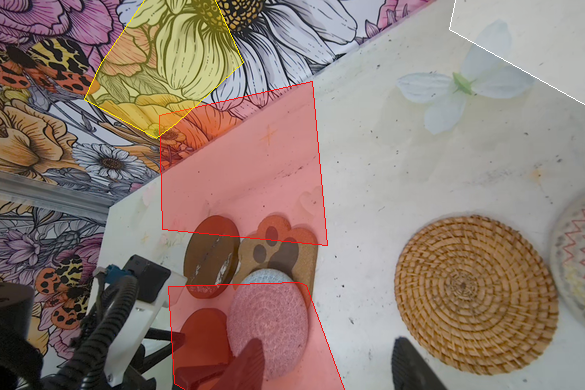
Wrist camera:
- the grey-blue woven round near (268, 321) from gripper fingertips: 19.0 centimeters
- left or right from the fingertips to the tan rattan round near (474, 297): Right
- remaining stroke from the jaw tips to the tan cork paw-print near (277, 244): 18.5 centimeters
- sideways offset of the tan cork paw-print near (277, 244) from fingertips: Left by 5.6 centimeters
